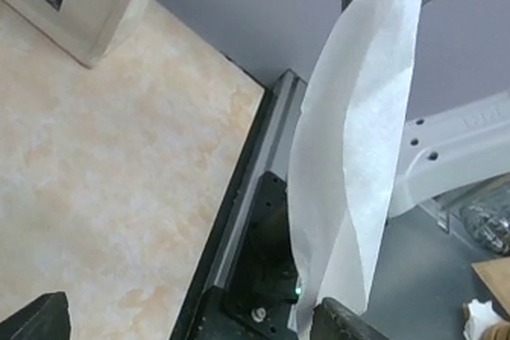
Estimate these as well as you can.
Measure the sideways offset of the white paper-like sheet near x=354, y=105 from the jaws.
31 millimeters right, roughly.
